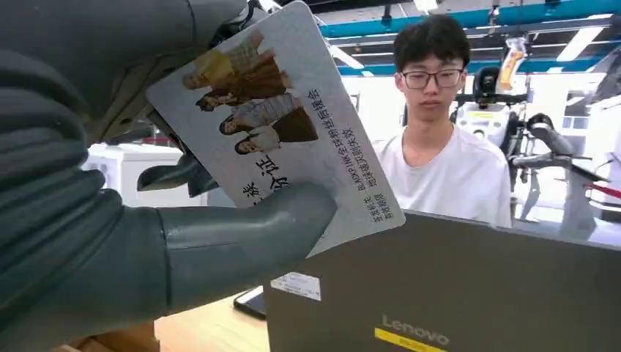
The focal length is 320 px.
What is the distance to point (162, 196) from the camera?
0.657 m

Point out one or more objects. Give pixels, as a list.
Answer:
- white card (294,140)

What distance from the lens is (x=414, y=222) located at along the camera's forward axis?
0.270 metres

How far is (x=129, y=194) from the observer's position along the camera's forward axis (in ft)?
1.982
